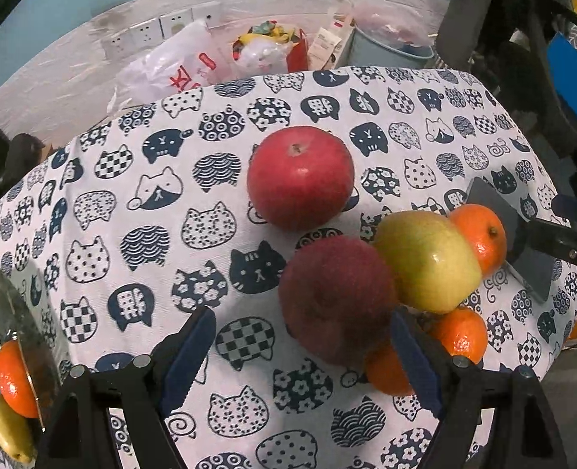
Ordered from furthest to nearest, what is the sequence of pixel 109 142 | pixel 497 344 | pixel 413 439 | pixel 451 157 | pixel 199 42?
pixel 199 42
pixel 451 157
pixel 109 142
pixel 497 344
pixel 413 439

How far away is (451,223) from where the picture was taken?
0.138 meters

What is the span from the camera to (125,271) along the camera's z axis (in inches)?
6.15

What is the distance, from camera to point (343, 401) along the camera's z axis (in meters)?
0.145

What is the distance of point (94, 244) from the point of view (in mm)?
156

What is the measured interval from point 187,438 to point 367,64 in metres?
0.795

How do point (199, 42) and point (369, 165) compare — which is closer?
point (369, 165)

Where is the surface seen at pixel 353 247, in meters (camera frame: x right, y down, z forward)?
(0.034, 0.007, 0.130)

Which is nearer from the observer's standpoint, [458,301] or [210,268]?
[458,301]

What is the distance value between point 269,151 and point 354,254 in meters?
0.080

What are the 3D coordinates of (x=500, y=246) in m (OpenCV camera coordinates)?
(0.163, 0.008, 0.145)

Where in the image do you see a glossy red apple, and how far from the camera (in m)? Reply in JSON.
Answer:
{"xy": [301, 176], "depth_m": 0.145}

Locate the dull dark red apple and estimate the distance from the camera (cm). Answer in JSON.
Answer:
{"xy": [336, 298], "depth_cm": 11.6}

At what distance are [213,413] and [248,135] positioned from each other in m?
0.220

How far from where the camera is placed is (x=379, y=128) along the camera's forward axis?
0.750 ft

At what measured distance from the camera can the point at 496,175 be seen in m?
0.228

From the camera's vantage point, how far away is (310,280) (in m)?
0.124

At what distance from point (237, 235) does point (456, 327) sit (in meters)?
0.168

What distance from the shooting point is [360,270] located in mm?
120
